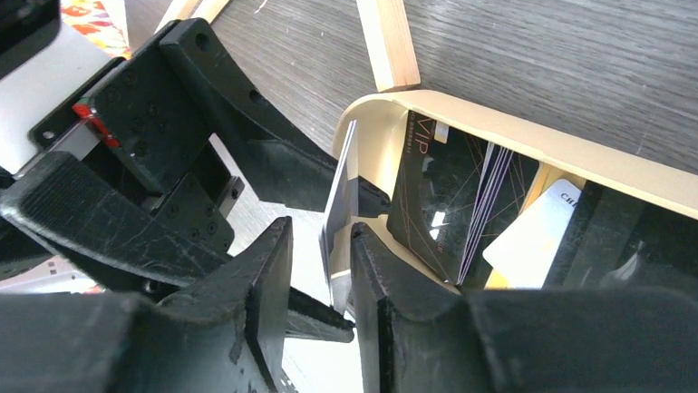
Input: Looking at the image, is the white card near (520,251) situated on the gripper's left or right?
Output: right
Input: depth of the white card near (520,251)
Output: 6.7 inches
